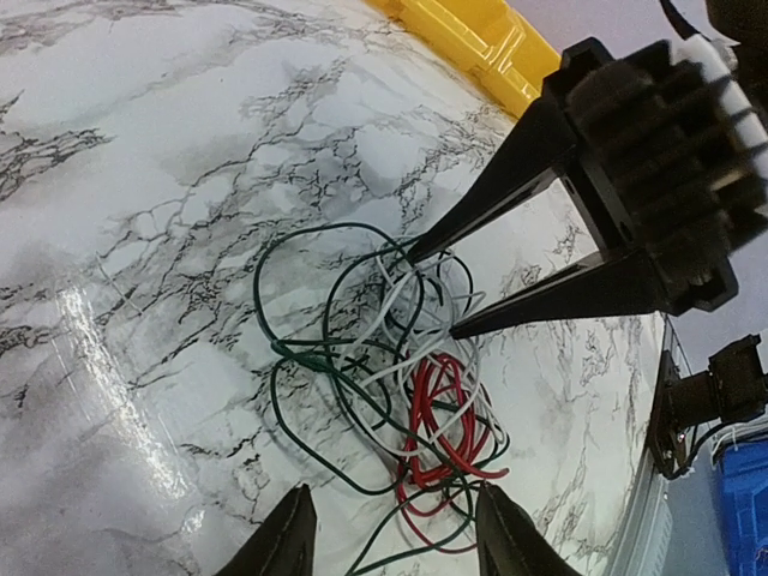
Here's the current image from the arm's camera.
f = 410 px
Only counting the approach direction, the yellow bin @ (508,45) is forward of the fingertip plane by 39 centimetres.
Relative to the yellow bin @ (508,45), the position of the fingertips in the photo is lower.
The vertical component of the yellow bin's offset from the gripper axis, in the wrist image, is 18 centimetres up.
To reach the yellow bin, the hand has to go right.
